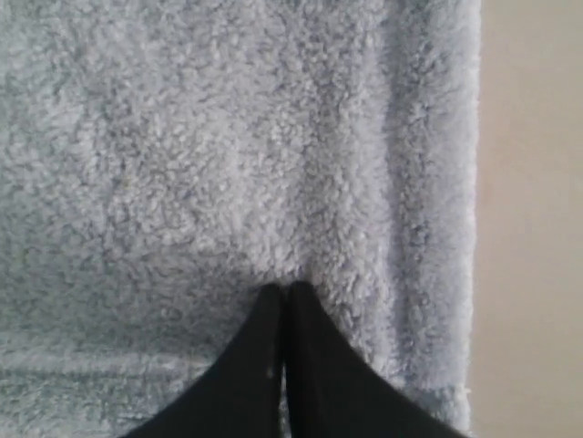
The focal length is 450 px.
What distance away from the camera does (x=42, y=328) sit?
121mm

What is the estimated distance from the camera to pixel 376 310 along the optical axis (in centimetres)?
11.7

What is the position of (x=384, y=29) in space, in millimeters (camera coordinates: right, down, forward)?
(22, -40, 107)

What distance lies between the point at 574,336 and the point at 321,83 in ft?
0.31

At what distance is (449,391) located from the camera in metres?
0.12

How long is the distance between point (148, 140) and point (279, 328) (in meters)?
0.06

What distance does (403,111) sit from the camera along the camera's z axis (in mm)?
109

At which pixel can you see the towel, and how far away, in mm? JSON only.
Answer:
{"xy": [183, 164], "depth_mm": 110}

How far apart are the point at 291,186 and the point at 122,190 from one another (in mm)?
43

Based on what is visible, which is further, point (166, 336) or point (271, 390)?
point (166, 336)

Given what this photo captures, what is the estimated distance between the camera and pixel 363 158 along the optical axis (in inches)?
4.39

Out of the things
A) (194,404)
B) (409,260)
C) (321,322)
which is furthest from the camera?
(409,260)

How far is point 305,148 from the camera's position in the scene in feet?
0.37

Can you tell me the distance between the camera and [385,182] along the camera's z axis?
11.3 cm

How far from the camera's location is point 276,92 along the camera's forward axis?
11.1cm

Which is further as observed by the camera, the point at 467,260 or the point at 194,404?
the point at 467,260

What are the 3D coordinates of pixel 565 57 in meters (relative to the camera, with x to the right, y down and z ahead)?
(0.065, -0.034, 0.106)

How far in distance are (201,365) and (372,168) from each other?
0.228 feet
